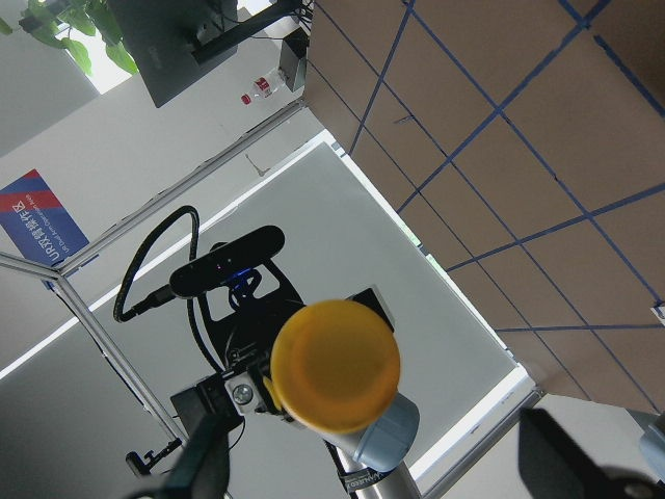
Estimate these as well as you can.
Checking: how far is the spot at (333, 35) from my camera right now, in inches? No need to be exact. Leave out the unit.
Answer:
45
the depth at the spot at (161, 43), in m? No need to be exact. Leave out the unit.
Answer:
1.19
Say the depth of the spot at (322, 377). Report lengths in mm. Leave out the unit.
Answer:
152
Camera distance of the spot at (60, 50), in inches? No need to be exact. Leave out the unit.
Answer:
101
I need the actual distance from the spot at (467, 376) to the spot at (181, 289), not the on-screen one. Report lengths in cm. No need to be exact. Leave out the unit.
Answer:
256
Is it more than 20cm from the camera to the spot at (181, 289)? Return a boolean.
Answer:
true
